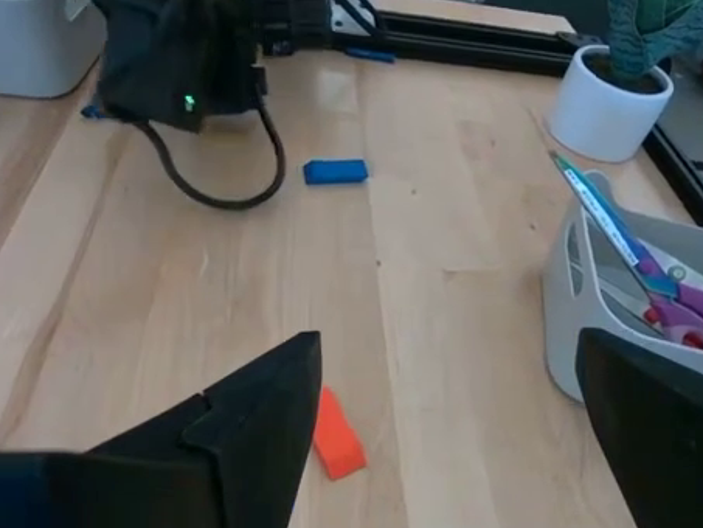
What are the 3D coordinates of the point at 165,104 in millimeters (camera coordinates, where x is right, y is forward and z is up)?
(-105, 296, 91)

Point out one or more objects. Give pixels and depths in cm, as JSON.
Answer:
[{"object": "thin bluish stick", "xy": [602, 222], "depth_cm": 28.6}]

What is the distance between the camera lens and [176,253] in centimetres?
33.9

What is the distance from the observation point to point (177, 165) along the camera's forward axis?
395 mm

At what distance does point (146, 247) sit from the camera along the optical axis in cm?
33.9

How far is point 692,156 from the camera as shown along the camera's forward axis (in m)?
2.101

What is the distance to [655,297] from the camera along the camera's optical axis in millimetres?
284

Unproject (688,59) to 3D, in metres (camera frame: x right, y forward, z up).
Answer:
(1.953, 2.706, 1.186)

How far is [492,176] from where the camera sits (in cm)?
43.2

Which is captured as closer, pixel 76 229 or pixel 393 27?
pixel 76 229

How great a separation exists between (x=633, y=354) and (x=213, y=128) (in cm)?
40.4

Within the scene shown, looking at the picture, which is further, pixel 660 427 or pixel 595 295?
pixel 595 295

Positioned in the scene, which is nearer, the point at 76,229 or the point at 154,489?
the point at 154,489

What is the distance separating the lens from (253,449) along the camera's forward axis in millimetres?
71

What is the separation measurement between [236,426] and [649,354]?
0.071 meters

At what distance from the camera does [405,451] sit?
0.267 meters

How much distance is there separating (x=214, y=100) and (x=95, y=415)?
21.4 centimetres

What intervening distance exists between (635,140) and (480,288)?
0.250 metres
